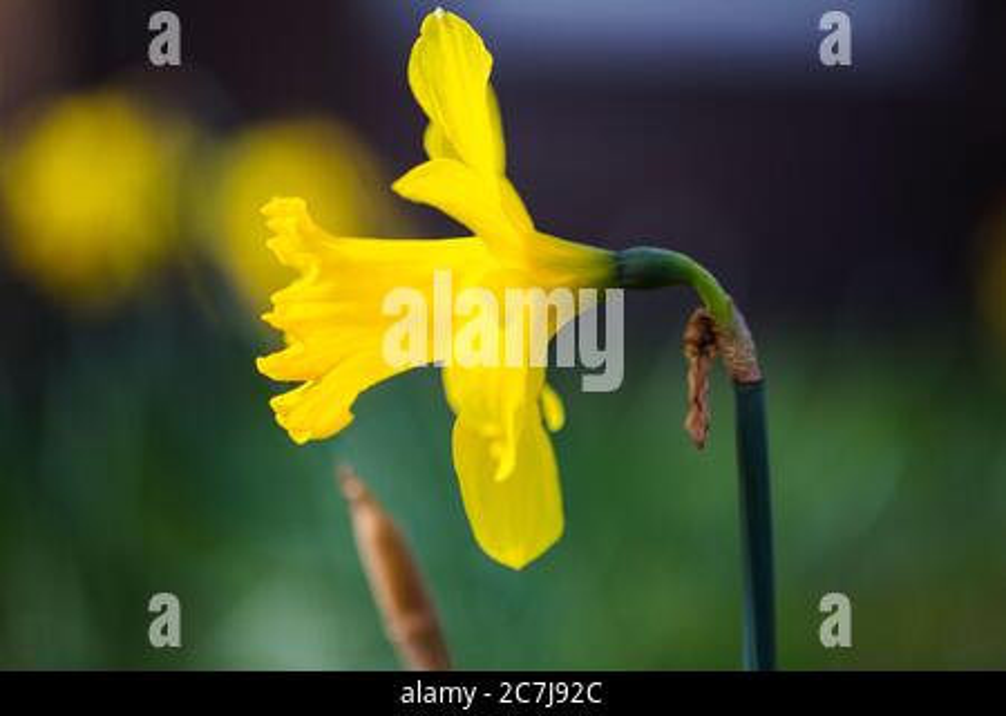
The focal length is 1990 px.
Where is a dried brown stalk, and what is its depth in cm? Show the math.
Location: (394, 580)
Endpoints: (345, 466), (432, 670)
Apparent size = √((432 - 345)² + (670 - 466)²) = 222 px
Actual size ≈ 3.6 cm
Depth = focal length × actual size / apparent size = 1990 × 3.6 / 222 = 32.3 cm
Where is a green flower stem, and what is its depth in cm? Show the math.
Location: (747, 435)
Endpoints: (685, 256), (774, 667)
Apparent size = √((774 - 685)² + (667 - 256)²) = 421 px
Actual size ≈ 6.2 cm
Depth = focal length × actual size / apparent size = 1990 × 6.2 / 421 = 29.3 cm
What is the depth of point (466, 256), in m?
0.34
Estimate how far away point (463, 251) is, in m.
0.34
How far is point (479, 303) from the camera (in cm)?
33.4
